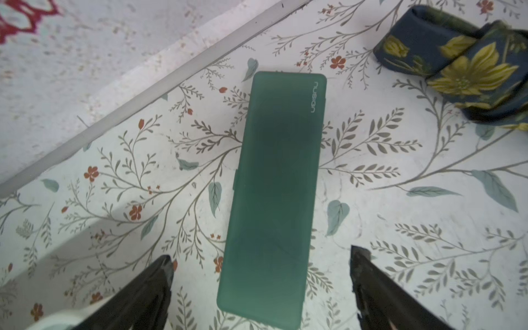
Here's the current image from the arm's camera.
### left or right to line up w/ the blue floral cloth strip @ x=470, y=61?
Right

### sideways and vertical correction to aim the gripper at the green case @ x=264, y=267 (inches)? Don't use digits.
Zero inches to the right, two inches down

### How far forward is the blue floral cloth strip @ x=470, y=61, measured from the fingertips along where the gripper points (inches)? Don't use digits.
Three inches

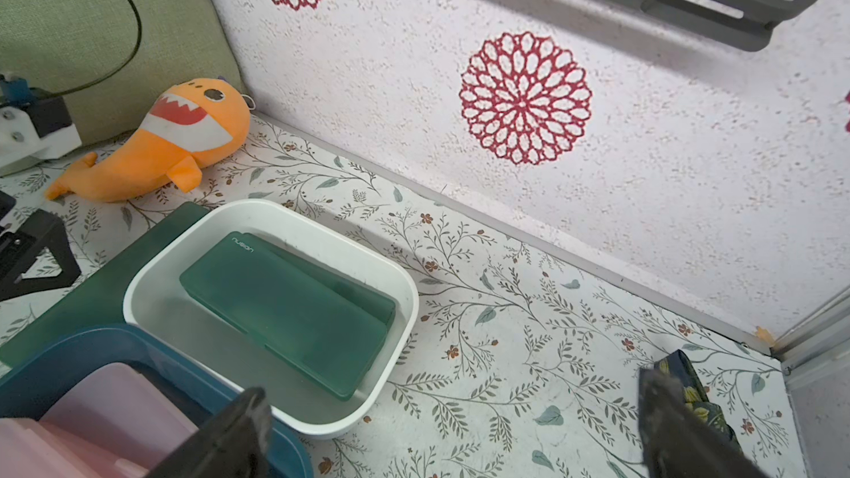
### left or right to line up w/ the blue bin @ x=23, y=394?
Left

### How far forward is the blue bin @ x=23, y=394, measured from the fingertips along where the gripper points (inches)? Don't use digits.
Five inches

